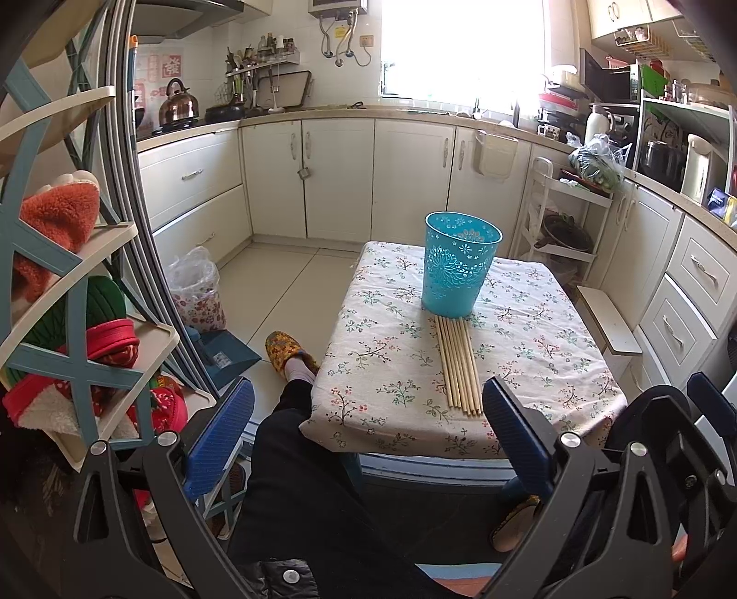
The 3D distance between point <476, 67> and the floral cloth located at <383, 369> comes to 1900 millimetres.
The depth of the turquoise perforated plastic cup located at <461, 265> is 428 millimetres.
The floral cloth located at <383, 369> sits 401 millimetres from the camera.
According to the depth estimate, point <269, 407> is 808 millimetres from the camera.
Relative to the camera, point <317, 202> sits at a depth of 1445 millimetres.
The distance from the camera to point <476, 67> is 1238 millimetres.
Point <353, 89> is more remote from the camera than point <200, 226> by 304 millimetres.
